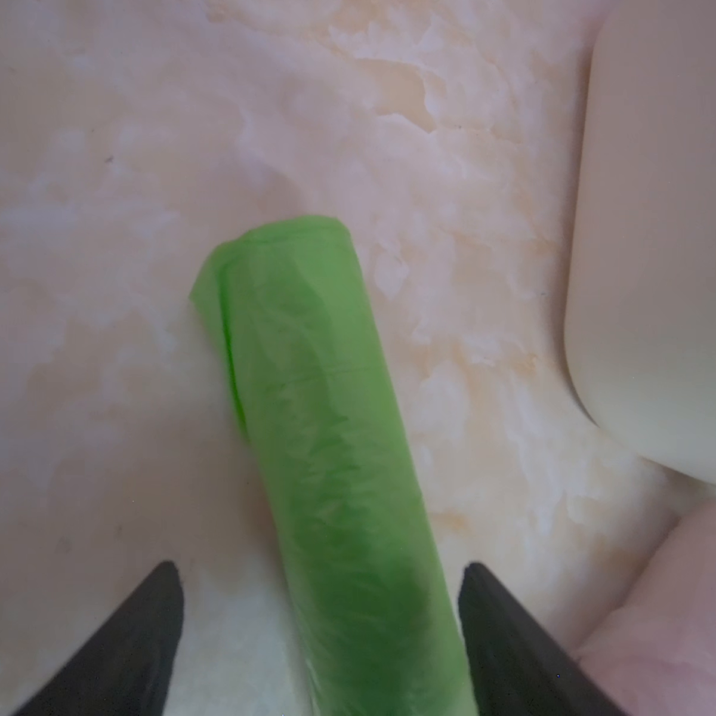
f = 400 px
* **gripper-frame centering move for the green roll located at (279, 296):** left 1.0 cm / up 5.6 cm
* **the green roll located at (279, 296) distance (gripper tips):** 6.5 cm
